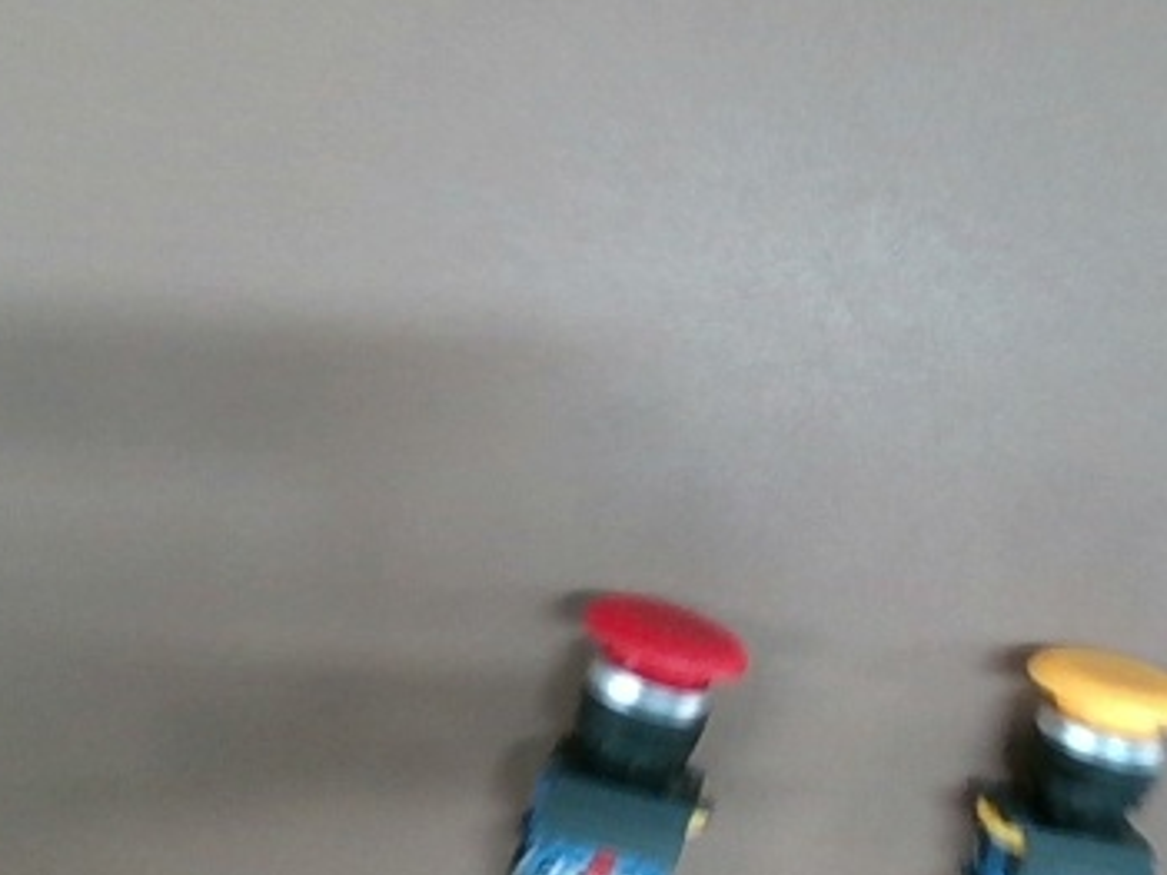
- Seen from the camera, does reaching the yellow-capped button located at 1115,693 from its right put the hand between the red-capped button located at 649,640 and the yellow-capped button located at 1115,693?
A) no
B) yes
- A)
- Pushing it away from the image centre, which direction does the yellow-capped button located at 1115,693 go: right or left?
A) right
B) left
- A)
